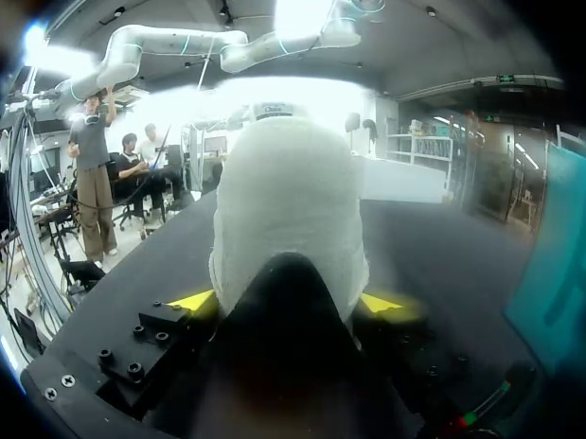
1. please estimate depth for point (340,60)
11.7 feet
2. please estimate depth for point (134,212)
6.9 feet
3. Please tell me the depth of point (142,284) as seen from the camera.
0.5 feet
